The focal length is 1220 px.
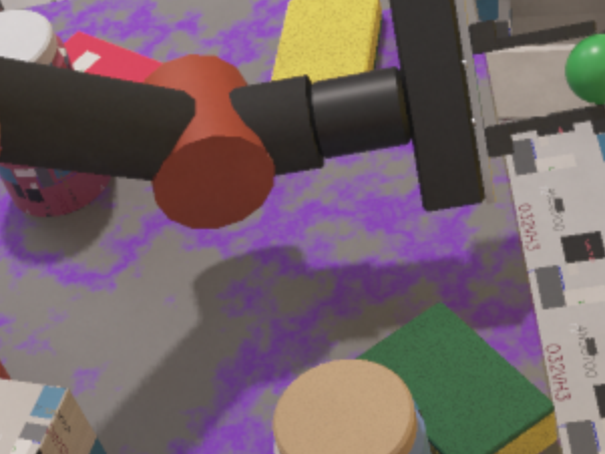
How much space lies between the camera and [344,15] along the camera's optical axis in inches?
37.60

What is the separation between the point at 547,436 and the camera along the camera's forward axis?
0.68m

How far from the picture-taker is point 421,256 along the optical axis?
0.81 meters

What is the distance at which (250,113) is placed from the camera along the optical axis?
0.72m

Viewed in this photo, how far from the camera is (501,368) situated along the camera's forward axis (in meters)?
0.69

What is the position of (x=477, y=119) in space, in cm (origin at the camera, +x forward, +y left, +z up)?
(72.3, -10.2, 6.2)

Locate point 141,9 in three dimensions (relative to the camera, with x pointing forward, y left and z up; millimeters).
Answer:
(1061, 139, 188)

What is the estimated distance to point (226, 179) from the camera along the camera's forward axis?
72.2 centimetres

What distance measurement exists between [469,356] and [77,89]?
26.5 cm

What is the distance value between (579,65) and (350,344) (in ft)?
0.71

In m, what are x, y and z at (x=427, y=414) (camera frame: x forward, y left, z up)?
(0.678, -0.069, -0.104)

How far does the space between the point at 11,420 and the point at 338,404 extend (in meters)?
0.16

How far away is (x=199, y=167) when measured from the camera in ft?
2.33

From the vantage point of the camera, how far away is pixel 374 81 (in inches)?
28.17

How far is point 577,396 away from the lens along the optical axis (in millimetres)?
1641
